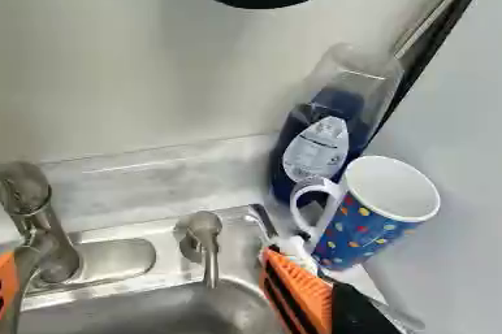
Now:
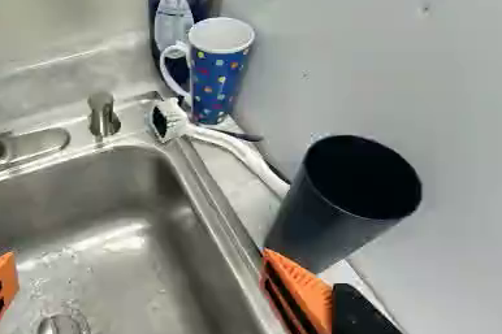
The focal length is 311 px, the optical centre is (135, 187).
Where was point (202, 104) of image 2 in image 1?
[335, 253]
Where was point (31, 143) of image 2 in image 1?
[111, 258]
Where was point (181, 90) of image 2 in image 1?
[306, 225]
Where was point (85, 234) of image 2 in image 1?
out of view
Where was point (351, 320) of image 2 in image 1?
on the gripper
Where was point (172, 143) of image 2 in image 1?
hidden
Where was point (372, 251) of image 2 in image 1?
out of view
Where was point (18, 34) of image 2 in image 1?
[121, 133]
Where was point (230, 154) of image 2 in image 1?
hidden
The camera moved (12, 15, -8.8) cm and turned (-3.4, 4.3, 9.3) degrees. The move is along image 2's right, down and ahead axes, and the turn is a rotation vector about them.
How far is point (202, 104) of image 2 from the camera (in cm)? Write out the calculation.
Match in image 1: (335, 253)
Lens distortion: small
Without the rotation = (335, 253) rotated by (3.4, -4.3, -9.3) degrees = (308, 202)
Parallax in x = 308 − 202 = 106 px
Pixels from centre = 308 − 135 = 173 px
Depth = (focal length × move right − pixels from centre × move ahead) ÷ parallax = (311 × 12 − 173 × (-8.8)) ÷ 106 = (3732 − (-1522.4)) ÷ 106 = 5254.4 ÷ 106 = 49.6 cm
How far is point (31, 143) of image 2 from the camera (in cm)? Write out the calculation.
Match in image 1: (111, 258)
Lens distortion: small
Without the rotation = (111, 258) rotated by (3.4, -4.3, -9.3) degrees = (98, 244)
Parallax in y = 244 − 143 = 101 px
Pixels from centre = 244 − 187 = 57 px
Depth = (focal length × move down − pixels from centre × move ahead) ÷ parallax = (311 × 15 − 57 × (-8.8)) ÷ 101 = (4665 − (-501.6)) ÷ 101 = 5166.6 ÷ 101 = 51.2 cm
